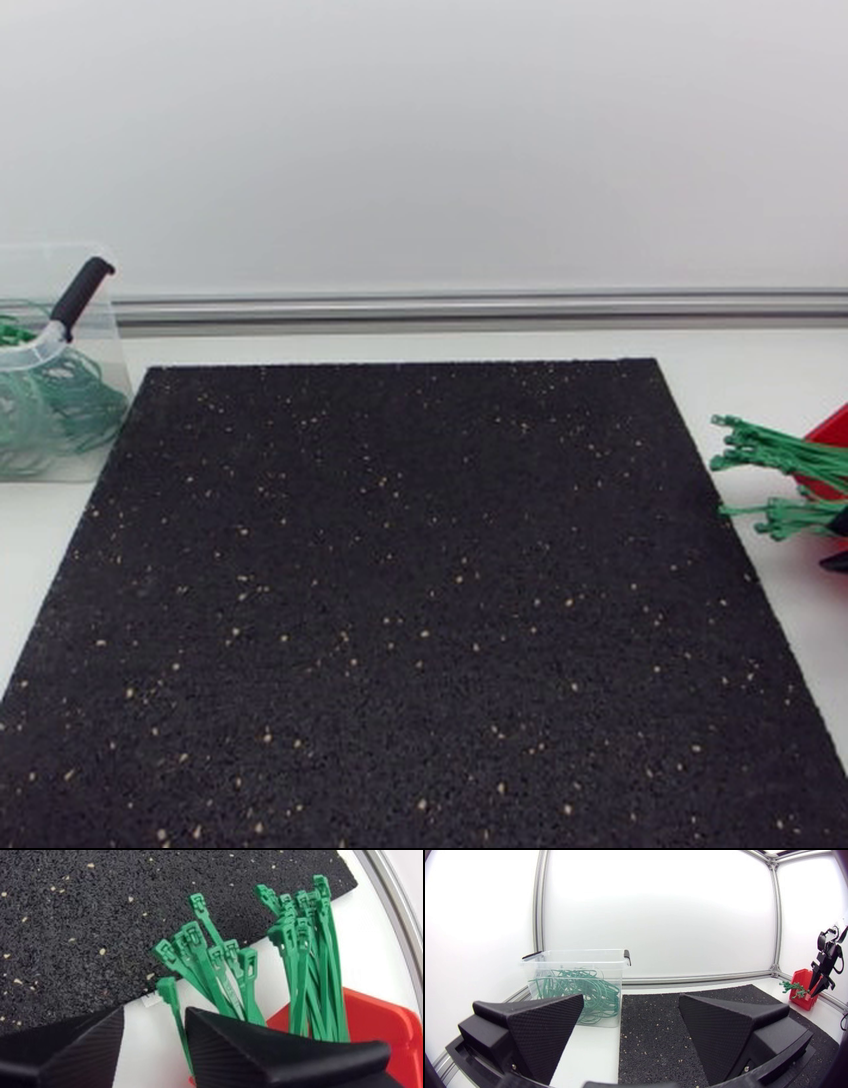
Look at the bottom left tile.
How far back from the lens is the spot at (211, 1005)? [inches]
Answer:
8.3
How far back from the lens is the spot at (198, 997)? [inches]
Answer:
8.2
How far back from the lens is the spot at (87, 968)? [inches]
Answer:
6.7
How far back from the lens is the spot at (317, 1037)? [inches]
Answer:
6.3
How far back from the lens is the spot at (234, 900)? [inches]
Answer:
9.1
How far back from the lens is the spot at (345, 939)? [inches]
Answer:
11.9
